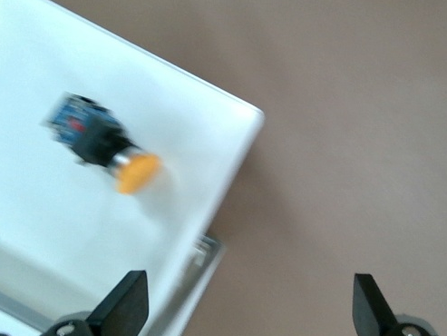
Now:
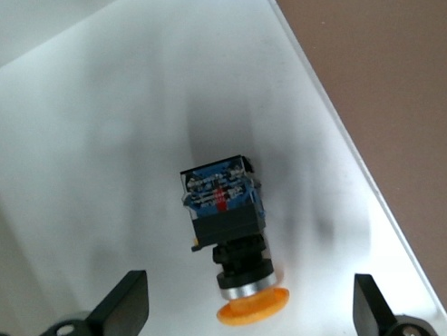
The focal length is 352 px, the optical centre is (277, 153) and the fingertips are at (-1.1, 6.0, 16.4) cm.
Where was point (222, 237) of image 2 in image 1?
[91, 145]
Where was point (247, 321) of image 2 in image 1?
[143, 186]
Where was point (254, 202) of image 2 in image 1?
[98, 115]
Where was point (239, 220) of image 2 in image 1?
[93, 129]
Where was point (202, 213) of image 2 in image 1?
[73, 140]
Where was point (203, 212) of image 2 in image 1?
[72, 139]
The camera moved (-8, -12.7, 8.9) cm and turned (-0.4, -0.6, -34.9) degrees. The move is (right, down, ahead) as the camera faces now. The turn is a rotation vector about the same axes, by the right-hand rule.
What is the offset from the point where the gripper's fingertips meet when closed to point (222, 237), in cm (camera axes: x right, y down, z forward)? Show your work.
Match in image 1: (91, 145)
Lens distortion: small
Without the rotation = (91, 145) rotated by (0.4, 0.6, 34.9) degrees = (134, 39)
Parallax in y = 39 − 237 = -198 px
Pixels from centre = 39 − 153 = -114 px
Depth = (focal length × move down − pixels from centre × move ahead) ÷ parallax = (352 × (-12.7) − (-114) × 8.9) ÷ (-198) = (-4470.4 − (-1014.6)) ÷ (-198) = -3455.8 ÷ (-198) = 17.5 cm
Right of the camera = (x − centre x) × depth ÷ focal length = (222 − 277) × 17.5 ÷ 352 = -2.7 cm
Down from the camera = (y − centre y) × depth ÷ focal length = (237 − 153) × 17.5 ÷ 352 = 4.2 cm
Offset = (right, down, depth) − fingertips = (-2.7, 4.2, 17.5) − (-1.1, 6.0, 16.4) = (-1.6, -1.8, 1.1) cm
Between the fingers? maybe
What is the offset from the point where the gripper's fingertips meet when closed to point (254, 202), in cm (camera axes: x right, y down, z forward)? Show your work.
Match in image 1: (98, 115)
Lens distortion: small
Without the rotation = (98, 115) rotated by (0.4, 0.6, 34.9) degrees = (156, 19)
Parallax in y = 19 − 202 = -183 px
Pixels from centre = 19 − 153 = -134 px
Depth = (focal length × move down − pixels from centre × move ahead) ÷ parallax = (352 × (-12.7) − (-134) × 8.9) ÷ (-183) = (-4470.4 − (-1192.6)) ÷ (-183) = -3277.8 ÷ (-183) = 17.9 cm
Right of the camera = (x − centre x) × depth ÷ focal length = (254 − 277) × 17.9 ÷ 352 = -1.2 cm
Down from the camera = (y − centre y) × depth ÷ focal length = (202 − 153) × 17.9 ÷ 352 = 2.5 cm
Offset = (right, down, depth) − fingertips = (-1.2, 2.5, 17.9) − (-1.1, 6.0, 16.4) = (-0.1, -3.5, 1.5) cm
Between the fingers? no
